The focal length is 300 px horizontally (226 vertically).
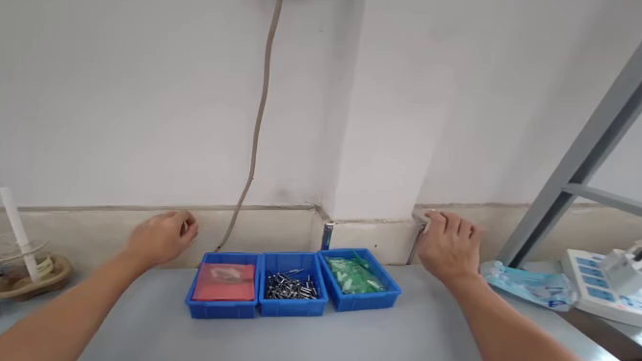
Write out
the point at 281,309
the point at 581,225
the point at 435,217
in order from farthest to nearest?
the point at 581,225 → the point at 435,217 → the point at 281,309

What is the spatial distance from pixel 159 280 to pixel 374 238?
400 millimetres

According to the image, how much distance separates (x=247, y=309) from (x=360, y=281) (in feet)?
0.572

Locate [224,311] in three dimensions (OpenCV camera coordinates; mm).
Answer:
(-137, 247, 384)

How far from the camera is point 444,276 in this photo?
19.45 inches

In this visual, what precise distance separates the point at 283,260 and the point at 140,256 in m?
0.238

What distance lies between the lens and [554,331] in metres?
0.437

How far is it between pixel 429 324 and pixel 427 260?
0.455 feet

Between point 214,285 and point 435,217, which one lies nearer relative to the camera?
point 214,285

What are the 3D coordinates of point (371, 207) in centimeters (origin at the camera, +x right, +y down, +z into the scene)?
(8.7, 6.6, 53.9)

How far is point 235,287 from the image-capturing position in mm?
397

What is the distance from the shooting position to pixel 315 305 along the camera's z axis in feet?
1.289

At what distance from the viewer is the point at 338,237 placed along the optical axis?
1.813ft

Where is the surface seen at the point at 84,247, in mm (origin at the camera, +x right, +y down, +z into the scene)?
(-489, 182, 564)

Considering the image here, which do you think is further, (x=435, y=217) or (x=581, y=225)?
(x=581, y=225)

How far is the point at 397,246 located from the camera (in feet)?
1.909

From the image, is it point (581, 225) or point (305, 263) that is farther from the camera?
point (581, 225)

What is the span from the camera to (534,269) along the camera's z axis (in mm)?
641

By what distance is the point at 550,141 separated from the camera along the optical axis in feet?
2.033

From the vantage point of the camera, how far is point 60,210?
0.522 metres

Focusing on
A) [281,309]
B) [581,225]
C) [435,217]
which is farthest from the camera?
[581,225]

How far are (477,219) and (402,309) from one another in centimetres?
36.7

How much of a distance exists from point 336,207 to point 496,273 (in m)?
0.331
